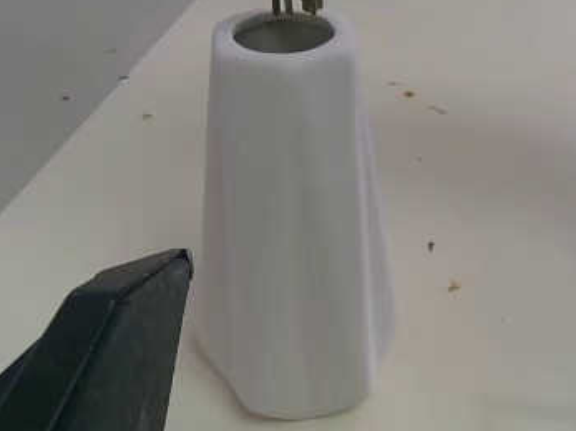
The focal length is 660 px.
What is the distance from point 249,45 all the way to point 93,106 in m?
0.285

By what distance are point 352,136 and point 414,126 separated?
8.58 inches

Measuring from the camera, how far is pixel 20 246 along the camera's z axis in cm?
34.2

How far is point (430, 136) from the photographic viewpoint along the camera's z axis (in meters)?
0.398

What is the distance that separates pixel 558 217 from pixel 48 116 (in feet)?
1.071

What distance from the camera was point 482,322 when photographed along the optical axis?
279mm

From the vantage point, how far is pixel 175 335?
3.82 inches

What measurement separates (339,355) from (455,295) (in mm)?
82

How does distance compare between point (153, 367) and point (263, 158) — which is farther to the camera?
point (263, 158)

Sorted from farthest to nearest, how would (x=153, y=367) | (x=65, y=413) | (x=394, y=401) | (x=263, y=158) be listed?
(x=394, y=401)
(x=263, y=158)
(x=153, y=367)
(x=65, y=413)

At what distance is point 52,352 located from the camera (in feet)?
0.231

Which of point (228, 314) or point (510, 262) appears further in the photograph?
point (510, 262)

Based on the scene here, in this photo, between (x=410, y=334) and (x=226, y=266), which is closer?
(x=226, y=266)

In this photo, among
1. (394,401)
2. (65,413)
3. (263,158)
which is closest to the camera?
(65,413)

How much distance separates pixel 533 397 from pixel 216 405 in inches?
4.91

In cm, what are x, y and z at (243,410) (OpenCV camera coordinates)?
(-1.7, 7.6, 25.4)

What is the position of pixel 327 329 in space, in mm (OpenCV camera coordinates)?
(14, 40, 229)

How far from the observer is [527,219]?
1.090ft

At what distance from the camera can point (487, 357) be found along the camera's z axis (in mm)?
264

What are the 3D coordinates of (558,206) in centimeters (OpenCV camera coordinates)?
(14.6, -0.5, 34.0)

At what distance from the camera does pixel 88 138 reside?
418mm

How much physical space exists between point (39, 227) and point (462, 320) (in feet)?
0.729

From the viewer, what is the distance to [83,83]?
47.6cm
